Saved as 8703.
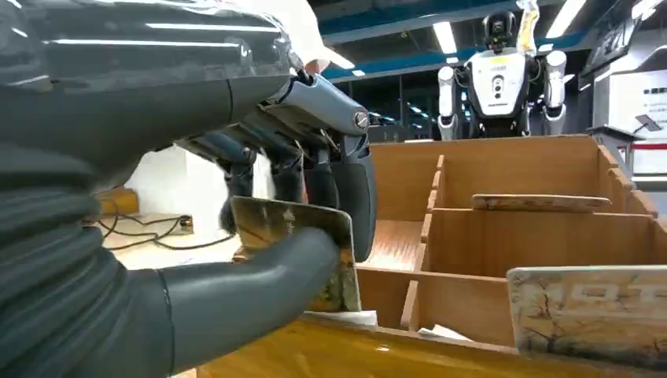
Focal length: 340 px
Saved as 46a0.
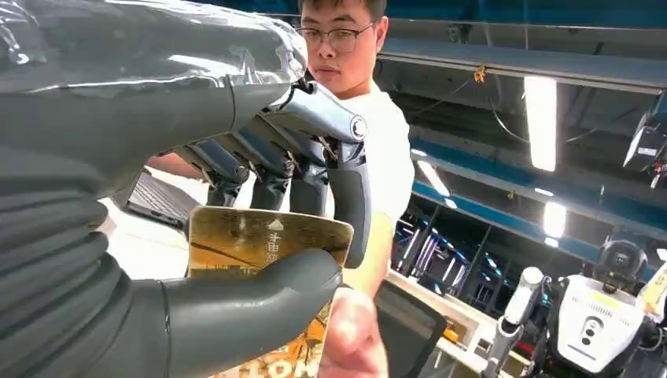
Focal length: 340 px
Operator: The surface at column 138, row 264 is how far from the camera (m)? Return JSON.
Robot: {"value_m": 0.43}
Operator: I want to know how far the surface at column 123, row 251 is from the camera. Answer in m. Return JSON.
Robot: {"value_m": 0.42}
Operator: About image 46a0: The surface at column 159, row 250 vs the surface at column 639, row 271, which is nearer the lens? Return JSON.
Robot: {"value": "surface at column 159, row 250"}
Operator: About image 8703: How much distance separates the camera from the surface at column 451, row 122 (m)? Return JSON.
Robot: {"value_m": 2.01}
